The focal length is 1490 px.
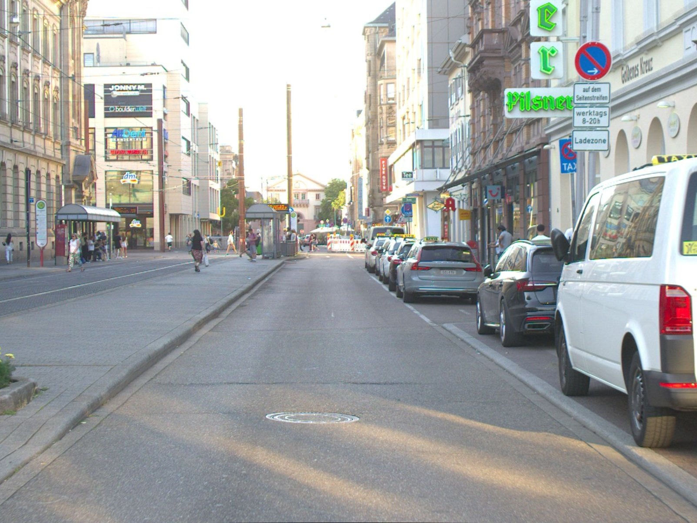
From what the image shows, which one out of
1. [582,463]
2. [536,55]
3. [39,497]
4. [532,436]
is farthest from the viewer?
[536,55]

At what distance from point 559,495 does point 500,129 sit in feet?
180

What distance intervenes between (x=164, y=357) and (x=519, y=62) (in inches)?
1538

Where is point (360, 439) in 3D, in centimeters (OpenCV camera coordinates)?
(9, 127, 1071)

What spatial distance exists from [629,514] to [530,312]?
432 inches

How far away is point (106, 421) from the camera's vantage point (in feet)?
38.9

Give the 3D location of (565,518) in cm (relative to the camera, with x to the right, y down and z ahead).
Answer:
(113, 132, 775)

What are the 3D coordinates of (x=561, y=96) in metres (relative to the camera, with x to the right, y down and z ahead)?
(5.73, -4.39, 40.12)

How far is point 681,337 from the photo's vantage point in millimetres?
9431

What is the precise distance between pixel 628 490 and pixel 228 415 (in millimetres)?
4331

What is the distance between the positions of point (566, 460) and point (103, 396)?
4.62 m

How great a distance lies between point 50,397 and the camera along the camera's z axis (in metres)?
12.5

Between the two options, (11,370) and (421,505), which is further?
(11,370)

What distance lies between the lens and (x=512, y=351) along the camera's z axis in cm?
1811

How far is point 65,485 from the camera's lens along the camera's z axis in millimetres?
8789

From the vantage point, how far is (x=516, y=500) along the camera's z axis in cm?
826

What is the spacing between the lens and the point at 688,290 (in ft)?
30.9

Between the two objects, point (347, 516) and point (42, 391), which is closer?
point (347, 516)

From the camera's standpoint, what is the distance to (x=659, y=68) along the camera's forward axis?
3212 centimetres

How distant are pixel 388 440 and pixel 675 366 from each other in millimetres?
2187

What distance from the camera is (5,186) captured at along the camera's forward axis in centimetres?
7811

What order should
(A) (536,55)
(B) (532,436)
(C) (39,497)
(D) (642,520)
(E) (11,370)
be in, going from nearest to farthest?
(D) (642,520)
(C) (39,497)
(B) (532,436)
(E) (11,370)
(A) (536,55)

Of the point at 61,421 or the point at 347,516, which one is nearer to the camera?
the point at 347,516
